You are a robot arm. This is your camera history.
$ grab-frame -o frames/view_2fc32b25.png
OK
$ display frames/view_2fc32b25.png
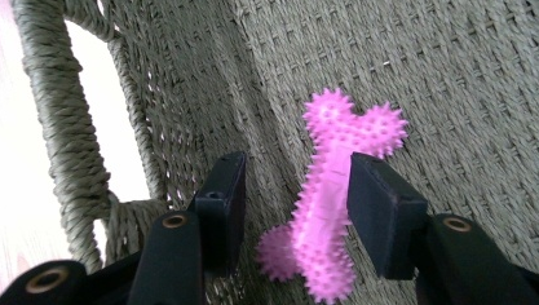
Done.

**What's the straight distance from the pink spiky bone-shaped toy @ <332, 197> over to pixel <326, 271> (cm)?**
3.7 cm.

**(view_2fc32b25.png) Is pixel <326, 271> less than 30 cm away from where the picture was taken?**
Yes.

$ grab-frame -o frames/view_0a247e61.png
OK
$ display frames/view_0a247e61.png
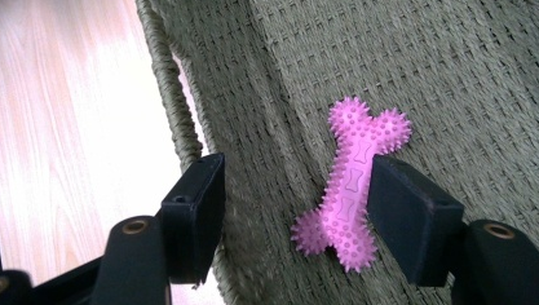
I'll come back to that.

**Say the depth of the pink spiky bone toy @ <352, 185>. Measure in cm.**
18.8 cm.

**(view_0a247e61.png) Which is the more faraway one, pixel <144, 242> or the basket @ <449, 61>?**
The basket @ <449, 61>.

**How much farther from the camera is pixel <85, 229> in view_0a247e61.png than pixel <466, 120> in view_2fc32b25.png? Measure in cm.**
8.6 cm.

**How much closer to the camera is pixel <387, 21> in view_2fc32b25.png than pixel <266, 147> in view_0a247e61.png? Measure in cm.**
5.3 cm.

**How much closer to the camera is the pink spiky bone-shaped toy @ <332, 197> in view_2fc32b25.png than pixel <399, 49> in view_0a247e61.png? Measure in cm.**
8.0 cm.

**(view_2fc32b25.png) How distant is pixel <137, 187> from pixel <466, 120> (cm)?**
22.7 cm.

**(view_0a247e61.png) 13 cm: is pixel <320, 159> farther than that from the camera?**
Yes.

